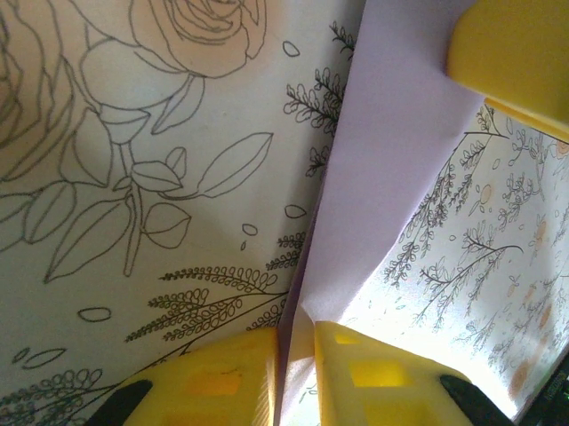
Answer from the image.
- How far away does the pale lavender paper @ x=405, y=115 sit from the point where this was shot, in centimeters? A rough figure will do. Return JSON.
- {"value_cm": 9}
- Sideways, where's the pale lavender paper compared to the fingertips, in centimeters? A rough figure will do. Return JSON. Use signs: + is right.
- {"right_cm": 3}
